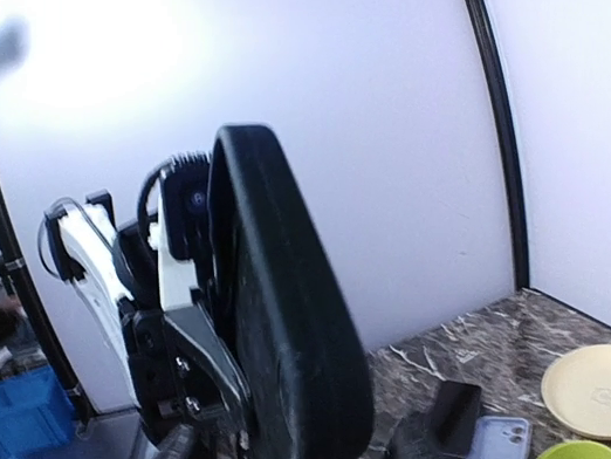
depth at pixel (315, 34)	67.5 centimetres.
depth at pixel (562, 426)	41.8 centimetres.
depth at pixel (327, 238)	75.0 centimetres.
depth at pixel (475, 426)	45.8 centimetres.
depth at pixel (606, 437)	34.9 centimetres.
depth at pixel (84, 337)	68.2 centimetres.
